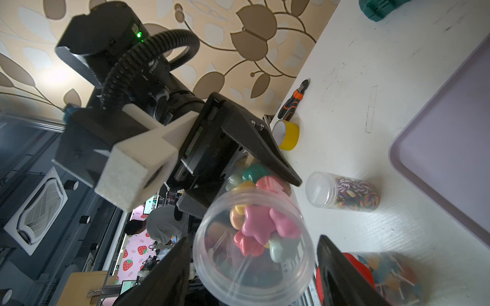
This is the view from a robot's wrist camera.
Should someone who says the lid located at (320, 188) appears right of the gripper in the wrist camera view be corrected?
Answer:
no
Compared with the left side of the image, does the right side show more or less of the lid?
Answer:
more
